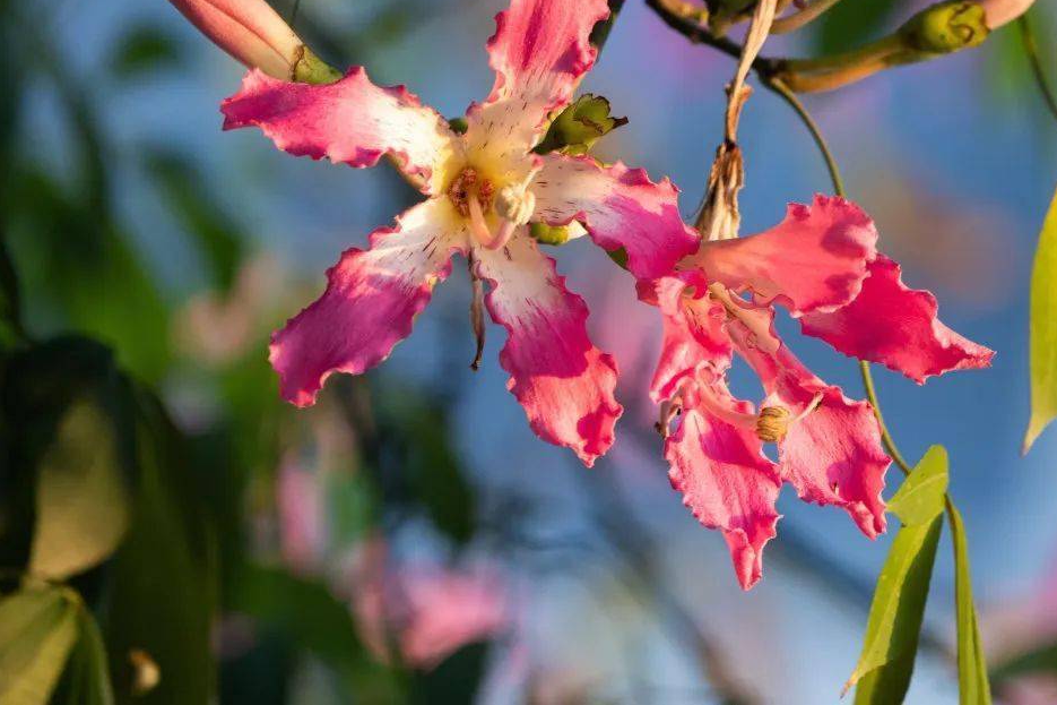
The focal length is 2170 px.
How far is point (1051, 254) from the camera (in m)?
0.52
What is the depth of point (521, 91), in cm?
46.7
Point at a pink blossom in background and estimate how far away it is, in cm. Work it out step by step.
Position in the image: (795, 397)
Edges: (739, 581), (849, 203)
Size in the image = sqrt((849 - 739)^2 + (581 - 203)^2) = 394 px
Physical size ≈ 8.2 cm
Depth = focal length * physical size / size in the image = 2170 * 8.2 / 394 = 45.2 cm
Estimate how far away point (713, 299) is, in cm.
45.9
